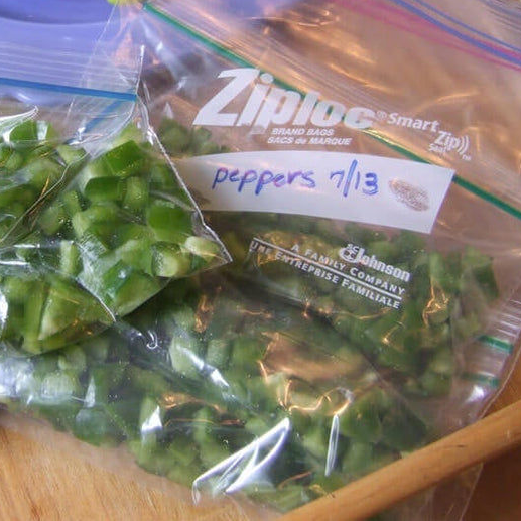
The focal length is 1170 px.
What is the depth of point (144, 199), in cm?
37.7
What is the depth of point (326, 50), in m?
0.437
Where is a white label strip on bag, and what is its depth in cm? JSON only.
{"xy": [319, 185], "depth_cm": 39.8}
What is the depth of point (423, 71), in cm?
42.9
